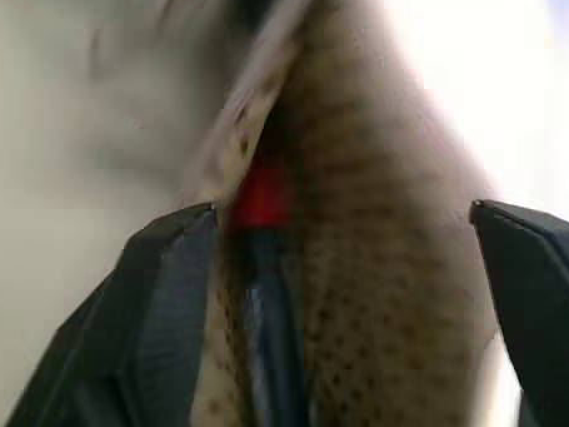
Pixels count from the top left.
How far back from the lens is the spot at <302, 299>, in mm? Number only.
161

Next, the distance between the spot at <302, 299> and the spot at <253, 331>. (Unit: mm) Number only.
18

What is the distance between the camera and the spot at <302, 294>, in mm? Number only.
160

Tell me the distance between the spot at <281, 273> and the spot at <121, 308>. (Unit: mm) Number only.
94

how far away is the spot at <121, 308> from the camera in this shot
(Unit: mm) Number only.
67

